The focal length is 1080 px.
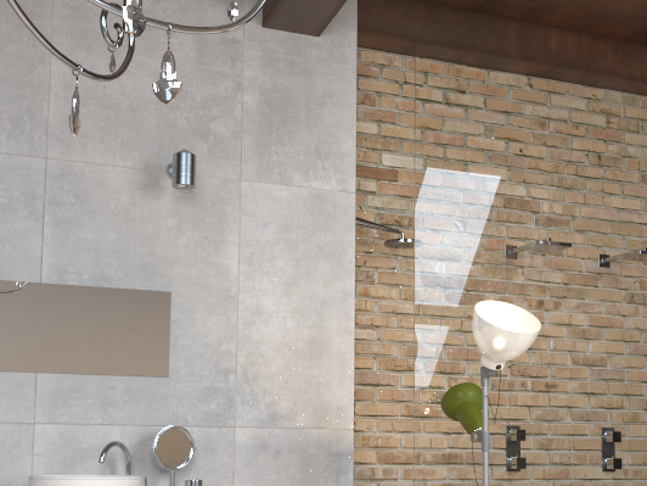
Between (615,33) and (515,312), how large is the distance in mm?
1724

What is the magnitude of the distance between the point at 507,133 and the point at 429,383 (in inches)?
46.9

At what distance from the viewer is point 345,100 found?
17.3 feet

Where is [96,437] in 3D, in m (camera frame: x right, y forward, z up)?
(-0.96, 4.55, -0.82)

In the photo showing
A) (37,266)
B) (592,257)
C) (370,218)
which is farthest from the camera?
(370,218)

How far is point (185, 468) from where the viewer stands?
4669mm

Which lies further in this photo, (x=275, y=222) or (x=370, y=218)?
(x=370, y=218)

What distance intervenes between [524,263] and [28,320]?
2146 millimetres

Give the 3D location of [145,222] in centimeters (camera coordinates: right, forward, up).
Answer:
(-78, 480, 9)

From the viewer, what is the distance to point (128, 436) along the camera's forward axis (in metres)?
4.61

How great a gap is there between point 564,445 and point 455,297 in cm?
82

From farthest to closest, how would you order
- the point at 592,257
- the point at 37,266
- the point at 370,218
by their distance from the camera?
the point at 370,218
the point at 592,257
the point at 37,266

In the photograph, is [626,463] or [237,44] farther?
[237,44]

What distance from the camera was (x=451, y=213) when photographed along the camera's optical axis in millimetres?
4657

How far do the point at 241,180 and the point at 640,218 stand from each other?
6.14 feet

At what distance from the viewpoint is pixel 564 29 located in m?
5.05

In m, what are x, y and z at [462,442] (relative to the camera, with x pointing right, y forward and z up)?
(0.59, 4.49, -0.84)

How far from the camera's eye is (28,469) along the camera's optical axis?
4431 millimetres

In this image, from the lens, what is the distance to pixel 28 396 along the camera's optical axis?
448 centimetres

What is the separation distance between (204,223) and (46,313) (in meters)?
0.81

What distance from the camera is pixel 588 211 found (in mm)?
4929

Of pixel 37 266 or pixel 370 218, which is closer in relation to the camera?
pixel 37 266

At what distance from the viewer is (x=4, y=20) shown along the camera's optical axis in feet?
15.5
